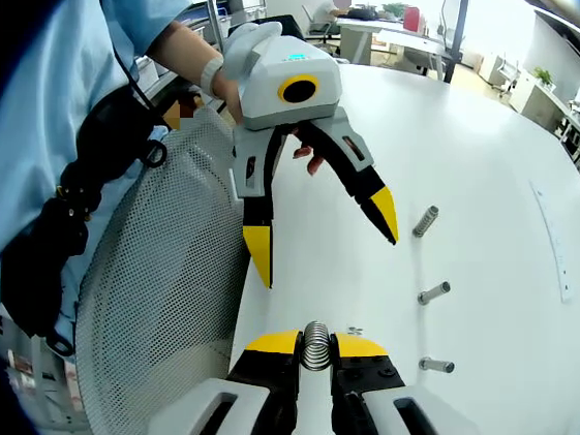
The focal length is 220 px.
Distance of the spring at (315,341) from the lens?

~0.097m

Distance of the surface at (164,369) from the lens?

~0.176m

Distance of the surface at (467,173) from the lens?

~0.305m

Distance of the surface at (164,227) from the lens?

~0.223m

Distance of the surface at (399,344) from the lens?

~0.194m

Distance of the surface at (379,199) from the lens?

~0.169m

